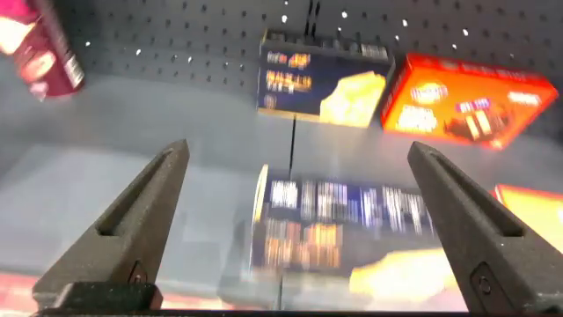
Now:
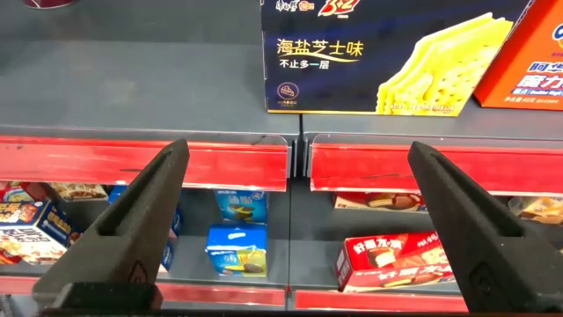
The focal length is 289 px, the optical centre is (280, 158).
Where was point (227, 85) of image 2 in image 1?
[219, 231]
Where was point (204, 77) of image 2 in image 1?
[198, 216]
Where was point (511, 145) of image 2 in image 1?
out of view
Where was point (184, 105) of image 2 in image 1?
[176, 252]
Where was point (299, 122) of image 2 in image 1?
[280, 287]
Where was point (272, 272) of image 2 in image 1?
out of view
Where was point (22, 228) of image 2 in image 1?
out of view
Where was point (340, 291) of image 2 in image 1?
out of view
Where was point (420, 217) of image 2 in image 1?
hidden
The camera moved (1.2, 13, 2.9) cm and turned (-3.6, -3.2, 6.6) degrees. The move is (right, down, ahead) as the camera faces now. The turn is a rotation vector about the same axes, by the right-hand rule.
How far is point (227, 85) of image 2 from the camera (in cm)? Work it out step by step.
Match in image 1: (219, 231)
Lens distortion: small
Without the rotation = (219, 231) rotated by (3.6, 3.2, -6.6) degrees = (244, 217)
Parallax in y = 217 - 85 = 132 px
Pixels from centre = 217 - 158 = 59 px
Depth = (focal length · move down - pixels from centre · move ahead) / parallax = (289 · 13 - 59 · 2.9) / 132 = (3757 - 171.1) / 132 = 3585.9 / 132 = 27.2 cm
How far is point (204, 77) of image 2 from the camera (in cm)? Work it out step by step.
Match in image 1: (198, 216)
Lens distortion: small
Without the rotation = (198, 216) rotated by (3.6, 3.2, -6.6) degrees = (222, 205)
Parallax in y = 205 - 77 = 128 px
Pixels from centre = 205 - 158 = 47 px
Depth = (focal length · move down - pixels from centre · move ahead) / parallax = (289 · 13 - 47 · 2.9) / 128 = (3757 - 136.3) / 128 = 3620.7 / 128 = 28.3 cm
